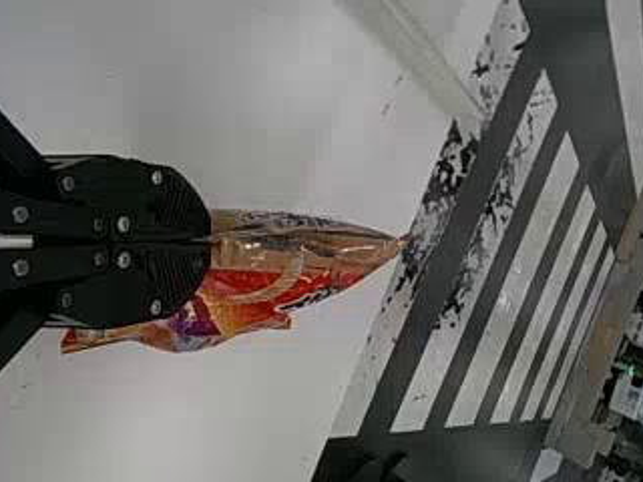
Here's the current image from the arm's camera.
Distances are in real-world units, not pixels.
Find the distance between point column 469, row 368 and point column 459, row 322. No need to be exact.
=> 2 ft
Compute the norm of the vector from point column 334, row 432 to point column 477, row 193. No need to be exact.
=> 5 ft
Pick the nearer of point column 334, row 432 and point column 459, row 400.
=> Point column 334, row 432
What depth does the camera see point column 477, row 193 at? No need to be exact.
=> 8 ft
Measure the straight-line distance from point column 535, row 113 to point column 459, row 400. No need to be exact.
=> 6 ft
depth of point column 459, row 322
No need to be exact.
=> 9 ft
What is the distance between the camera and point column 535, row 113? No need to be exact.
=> 8 ft
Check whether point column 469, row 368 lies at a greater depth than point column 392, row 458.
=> Yes
